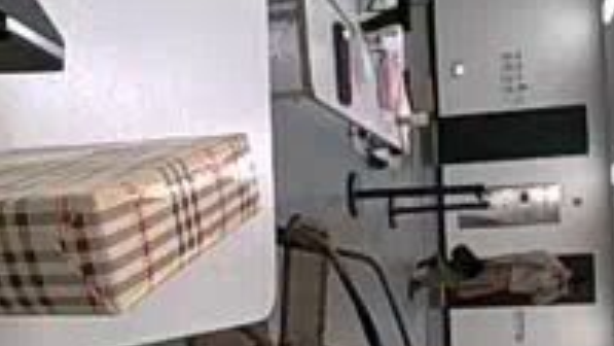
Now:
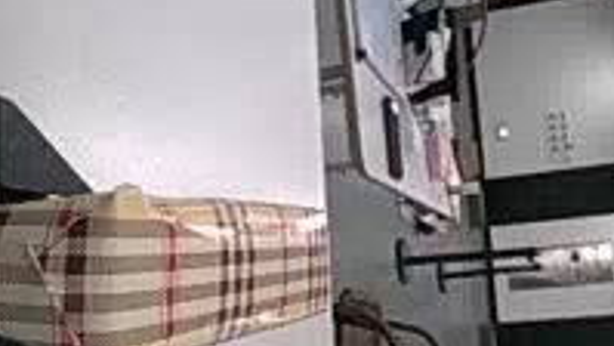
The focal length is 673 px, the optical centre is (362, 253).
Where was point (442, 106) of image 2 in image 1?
[394, 36]
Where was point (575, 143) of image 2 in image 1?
[529, 84]
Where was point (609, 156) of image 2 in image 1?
[561, 98]
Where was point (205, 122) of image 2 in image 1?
[157, 25]
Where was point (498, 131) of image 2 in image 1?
[454, 68]
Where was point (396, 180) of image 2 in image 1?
[345, 106]
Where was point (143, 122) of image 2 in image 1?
[100, 20]
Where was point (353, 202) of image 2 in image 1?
[305, 133]
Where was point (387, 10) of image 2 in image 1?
out of view
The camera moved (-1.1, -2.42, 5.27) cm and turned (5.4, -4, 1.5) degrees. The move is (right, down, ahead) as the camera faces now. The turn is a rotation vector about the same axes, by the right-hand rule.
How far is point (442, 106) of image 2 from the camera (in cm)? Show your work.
Same point in image 1: (394, 36)
Lens distortion: small
With the camera's turn undone = (394, 36) rotated by (-5.4, 4, -1.5) degrees = (435, 102)
Shift in x = 435 - 442 = -7 px, too small to triangulate
Depth by eye ≈ 161.0 cm
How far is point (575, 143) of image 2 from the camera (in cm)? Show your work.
Same point in image 1: (529, 84)
Lens distortion: small
With the camera's turn undone = (529, 84) rotated by (-5.4, 4, -1.5) degrees = (572, 143)
Shift in x = 572 - 575 = -3 px, too small to triangulate
Depth by eye ≈ 943.8 cm
